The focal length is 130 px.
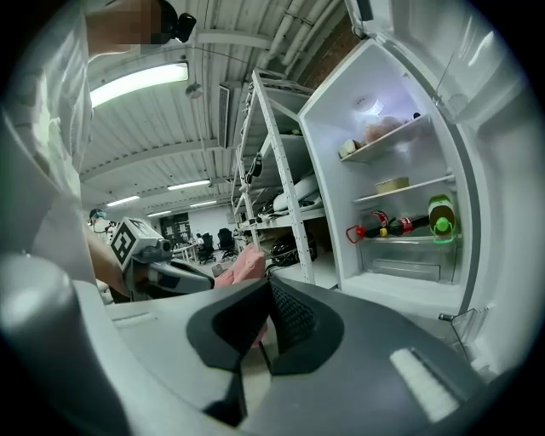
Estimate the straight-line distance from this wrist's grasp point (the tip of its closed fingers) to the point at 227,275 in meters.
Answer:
1.156

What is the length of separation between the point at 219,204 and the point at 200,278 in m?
4.486

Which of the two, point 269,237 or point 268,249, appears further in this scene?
point 269,237

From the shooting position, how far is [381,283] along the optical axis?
358 millimetres

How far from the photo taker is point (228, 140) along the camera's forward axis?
6.932 feet

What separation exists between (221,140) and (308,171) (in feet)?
5.657

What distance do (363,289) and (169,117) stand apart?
273.7 centimetres

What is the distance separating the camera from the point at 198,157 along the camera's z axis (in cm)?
259.2

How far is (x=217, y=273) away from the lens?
8.391 ft

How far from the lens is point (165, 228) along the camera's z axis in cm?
372.1

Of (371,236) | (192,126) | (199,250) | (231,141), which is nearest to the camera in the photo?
(371,236)

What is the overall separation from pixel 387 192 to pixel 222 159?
10.819 ft

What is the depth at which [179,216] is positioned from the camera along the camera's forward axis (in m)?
3.911

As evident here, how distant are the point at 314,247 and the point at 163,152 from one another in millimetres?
2975

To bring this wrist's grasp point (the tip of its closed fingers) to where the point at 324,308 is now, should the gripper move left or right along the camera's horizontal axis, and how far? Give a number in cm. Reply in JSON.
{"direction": "right", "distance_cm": 3.5}

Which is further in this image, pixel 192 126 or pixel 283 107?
pixel 192 126

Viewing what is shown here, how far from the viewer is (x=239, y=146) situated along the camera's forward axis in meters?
1.261

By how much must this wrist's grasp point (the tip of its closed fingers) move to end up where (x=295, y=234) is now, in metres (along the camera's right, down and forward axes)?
(0.112, 0.036, 0.442)

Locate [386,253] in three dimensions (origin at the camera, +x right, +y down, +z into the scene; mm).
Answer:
(442, 152, 389)

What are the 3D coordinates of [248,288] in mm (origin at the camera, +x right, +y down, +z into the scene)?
(-19, 59, 93)

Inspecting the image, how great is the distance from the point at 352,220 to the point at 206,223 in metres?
4.462

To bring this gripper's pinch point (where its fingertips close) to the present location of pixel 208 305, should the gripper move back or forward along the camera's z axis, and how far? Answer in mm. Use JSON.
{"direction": "back", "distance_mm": 52}

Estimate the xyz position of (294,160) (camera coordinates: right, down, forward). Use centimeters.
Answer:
(17.0, -40.8, 92.7)

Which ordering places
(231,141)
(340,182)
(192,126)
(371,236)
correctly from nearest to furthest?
(371,236) → (340,182) → (192,126) → (231,141)

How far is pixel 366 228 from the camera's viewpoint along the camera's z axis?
0.445m

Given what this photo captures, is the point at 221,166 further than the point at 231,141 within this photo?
Yes

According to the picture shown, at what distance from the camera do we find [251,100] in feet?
2.302
